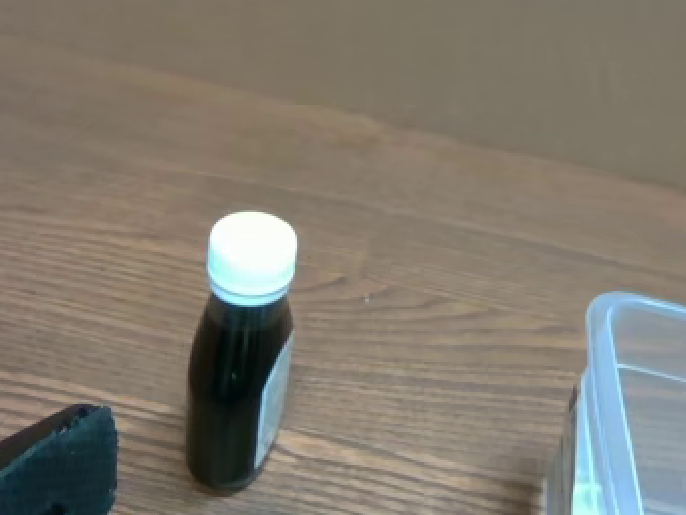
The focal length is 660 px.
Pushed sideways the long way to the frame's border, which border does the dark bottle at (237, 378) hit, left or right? Right
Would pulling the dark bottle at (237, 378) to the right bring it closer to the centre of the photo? Yes
